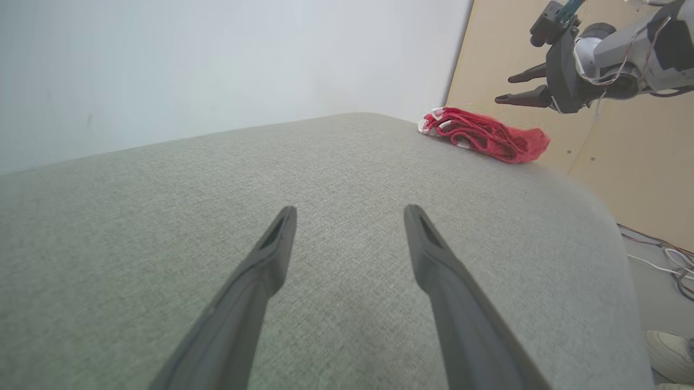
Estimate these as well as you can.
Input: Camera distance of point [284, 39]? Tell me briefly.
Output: Maybe 544 millimetres.
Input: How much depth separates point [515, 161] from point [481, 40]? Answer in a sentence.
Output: That's about 686 millimetres.
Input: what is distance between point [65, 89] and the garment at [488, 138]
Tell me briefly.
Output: About 585 millimetres.
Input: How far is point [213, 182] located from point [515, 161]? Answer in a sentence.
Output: It's about 385 millimetres.
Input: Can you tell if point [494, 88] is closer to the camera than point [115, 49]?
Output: No.
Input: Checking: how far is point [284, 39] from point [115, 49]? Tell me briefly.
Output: About 302 millimetres, straight-line.
